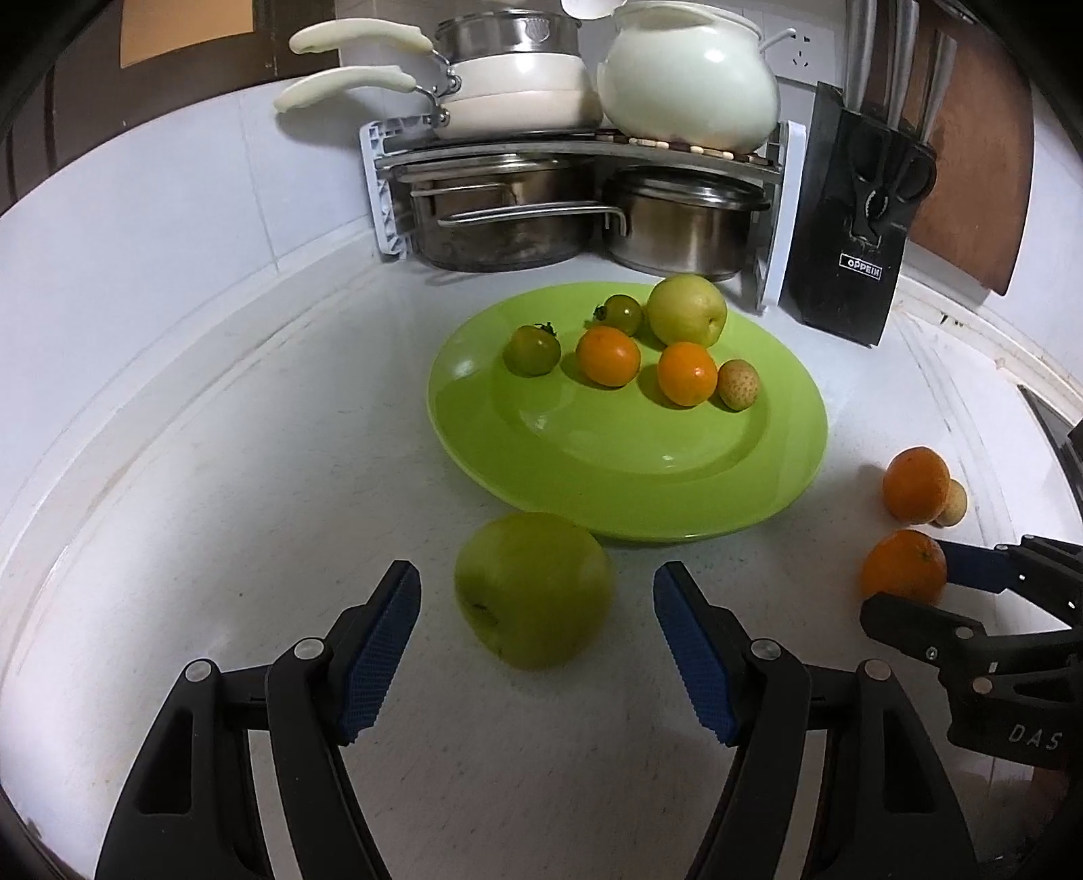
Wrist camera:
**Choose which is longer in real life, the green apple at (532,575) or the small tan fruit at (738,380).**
the green apple

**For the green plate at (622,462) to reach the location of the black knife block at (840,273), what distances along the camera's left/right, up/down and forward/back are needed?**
21.2 cm to the right / 15.6 cm up / 6.4 cm forward

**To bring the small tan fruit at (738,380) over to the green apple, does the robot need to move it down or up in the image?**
down

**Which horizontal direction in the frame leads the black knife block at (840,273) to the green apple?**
left

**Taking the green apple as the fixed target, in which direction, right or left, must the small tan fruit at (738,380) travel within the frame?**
left

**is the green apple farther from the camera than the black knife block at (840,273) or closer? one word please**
closer

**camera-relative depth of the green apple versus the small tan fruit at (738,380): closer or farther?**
closer

